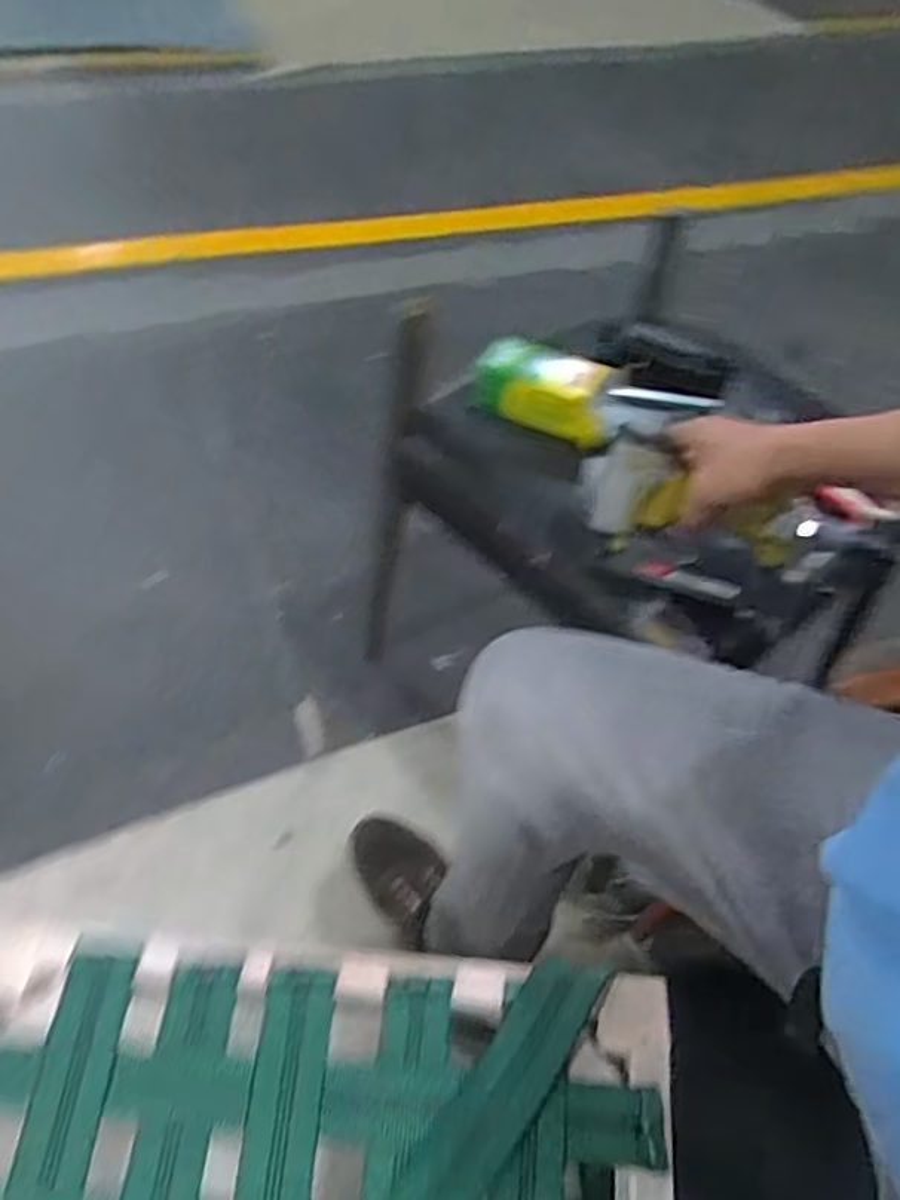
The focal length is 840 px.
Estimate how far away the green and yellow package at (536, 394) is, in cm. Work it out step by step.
Endpoints: (473, 383), (608, 428)
Actual size ≈ 15.6 cm
Size in the image = √((608 − 473)² + (428 − 383)²) = 142 px
Depth = focal length × actual size / size in the image = 840 × 15.6 / 142 = 92.3 cm
